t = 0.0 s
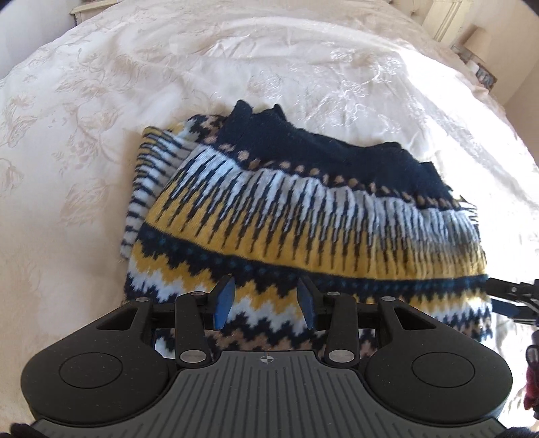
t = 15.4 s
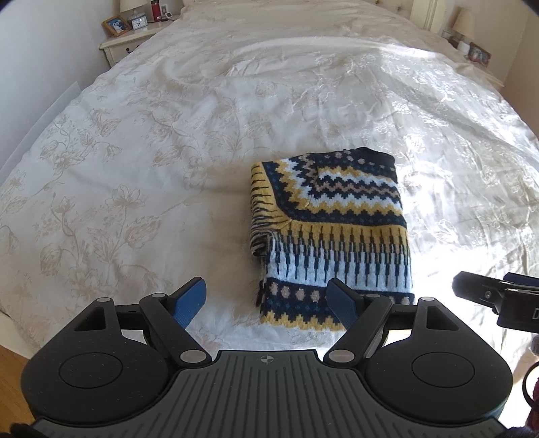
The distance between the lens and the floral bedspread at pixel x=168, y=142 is 41.4 cm.
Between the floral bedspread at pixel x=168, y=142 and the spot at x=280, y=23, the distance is 89.0 cm.
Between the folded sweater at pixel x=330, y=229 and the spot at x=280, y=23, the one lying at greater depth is the spot at x=280, y=23.
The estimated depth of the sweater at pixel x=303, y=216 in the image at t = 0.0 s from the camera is 21.4 cm.
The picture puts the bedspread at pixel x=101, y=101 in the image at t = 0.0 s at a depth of 23.2 cm.
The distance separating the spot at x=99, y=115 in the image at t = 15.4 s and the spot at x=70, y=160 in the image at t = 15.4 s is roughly 14.6 cm.
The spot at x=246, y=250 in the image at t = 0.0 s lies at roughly 19.0 cm from the camera.
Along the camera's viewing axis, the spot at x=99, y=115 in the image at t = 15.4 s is 43.0 cm out.
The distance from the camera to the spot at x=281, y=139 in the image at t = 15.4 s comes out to 42.6 cm.
